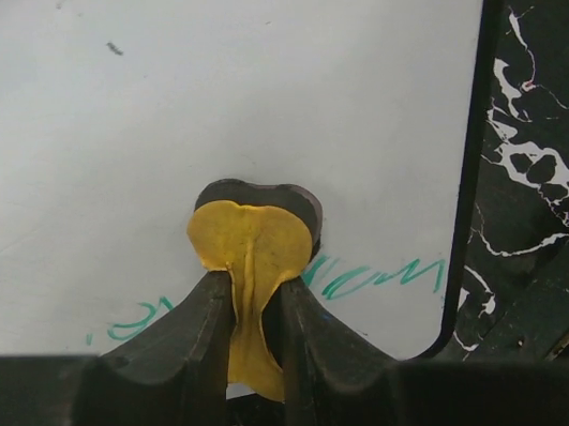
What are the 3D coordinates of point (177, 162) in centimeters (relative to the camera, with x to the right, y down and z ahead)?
(-3.1, -1.4, 13.0)

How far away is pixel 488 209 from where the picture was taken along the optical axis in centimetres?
22.1

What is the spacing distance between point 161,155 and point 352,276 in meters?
0.081

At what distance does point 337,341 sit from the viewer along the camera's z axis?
0.282ft

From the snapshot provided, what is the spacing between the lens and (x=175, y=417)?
0.048 m

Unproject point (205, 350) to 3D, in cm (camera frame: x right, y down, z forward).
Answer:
(-1.4, 2.4, 8.0)

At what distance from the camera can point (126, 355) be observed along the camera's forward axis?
0.076 m

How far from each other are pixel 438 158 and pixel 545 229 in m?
0.104

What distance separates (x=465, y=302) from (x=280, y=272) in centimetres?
12.2

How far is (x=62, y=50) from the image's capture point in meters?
0.112

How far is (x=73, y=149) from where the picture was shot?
12.3 centimetres

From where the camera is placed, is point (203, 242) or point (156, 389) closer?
point (156, 389)

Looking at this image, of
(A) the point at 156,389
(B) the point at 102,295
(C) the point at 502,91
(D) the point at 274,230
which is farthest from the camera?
(C) the point at 502,91

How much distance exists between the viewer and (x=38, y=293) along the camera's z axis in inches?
5.68

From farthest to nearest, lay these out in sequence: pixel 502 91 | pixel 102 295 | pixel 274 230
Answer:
pixel 502 91, pixel 102 295, pixel 274 230

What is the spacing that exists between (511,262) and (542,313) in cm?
2.7

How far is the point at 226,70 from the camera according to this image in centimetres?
12.3

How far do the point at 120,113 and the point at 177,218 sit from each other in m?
0.035

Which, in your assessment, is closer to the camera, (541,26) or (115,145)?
(115,145)

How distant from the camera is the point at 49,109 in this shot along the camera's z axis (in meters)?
0.117

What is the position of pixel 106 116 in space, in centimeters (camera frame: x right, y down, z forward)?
(-4.7, -2.6, 12.1)

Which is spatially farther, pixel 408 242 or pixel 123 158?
pixel 408 242

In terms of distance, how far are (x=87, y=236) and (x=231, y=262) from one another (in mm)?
47
